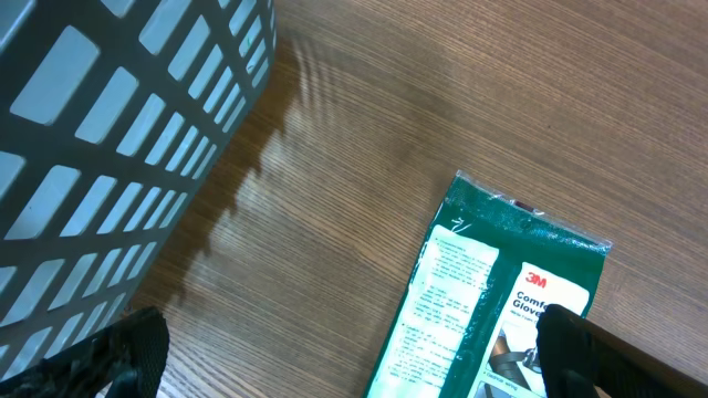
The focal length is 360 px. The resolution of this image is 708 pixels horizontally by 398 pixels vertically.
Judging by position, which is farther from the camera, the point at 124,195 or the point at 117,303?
the point at 117,303

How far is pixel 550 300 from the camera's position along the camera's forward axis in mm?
266

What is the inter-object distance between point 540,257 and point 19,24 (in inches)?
11.80

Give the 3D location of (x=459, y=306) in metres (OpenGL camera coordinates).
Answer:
(0.077, -0.079, -0.266)

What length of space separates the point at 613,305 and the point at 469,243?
0.425 ft

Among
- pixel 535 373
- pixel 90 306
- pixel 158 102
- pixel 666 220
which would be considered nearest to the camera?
pixel 158 102

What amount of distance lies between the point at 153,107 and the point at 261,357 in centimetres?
20.1

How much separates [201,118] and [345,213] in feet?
0.43

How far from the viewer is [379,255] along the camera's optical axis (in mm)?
280

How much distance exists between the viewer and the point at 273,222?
28.0 centimetres

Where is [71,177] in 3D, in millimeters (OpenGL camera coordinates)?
(-95, 8, -118)

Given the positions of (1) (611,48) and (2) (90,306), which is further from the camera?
(1) (611,48)

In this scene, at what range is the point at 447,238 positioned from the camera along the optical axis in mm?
273

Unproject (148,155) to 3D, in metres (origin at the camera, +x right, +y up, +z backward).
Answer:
(-0.092, 0.020, -0.158)

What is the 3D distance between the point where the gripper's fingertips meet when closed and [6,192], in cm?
10.1

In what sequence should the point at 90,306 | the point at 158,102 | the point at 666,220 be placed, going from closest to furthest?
the point at 158,102, the point at 90,306, the point at 666,220

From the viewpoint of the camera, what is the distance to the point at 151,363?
0.08 meters

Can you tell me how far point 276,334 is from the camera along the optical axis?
271 mm

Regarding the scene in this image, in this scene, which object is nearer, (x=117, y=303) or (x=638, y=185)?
(x=117, y=303)

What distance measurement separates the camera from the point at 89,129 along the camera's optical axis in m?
0.11

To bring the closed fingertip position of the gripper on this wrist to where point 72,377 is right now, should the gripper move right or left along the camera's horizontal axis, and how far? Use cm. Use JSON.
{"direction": "left", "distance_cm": 4.7}

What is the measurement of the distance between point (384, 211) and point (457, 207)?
5.7 centimetres

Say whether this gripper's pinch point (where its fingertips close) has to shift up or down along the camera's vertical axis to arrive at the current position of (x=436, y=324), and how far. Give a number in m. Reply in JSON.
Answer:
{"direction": "down", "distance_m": 0.058}

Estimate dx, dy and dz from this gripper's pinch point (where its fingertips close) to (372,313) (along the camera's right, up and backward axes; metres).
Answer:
(0.013, -0.053, -0.180)

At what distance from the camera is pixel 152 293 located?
0.888 feet

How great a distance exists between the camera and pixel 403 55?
0.30 meters

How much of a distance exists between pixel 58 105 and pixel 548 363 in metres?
0.14
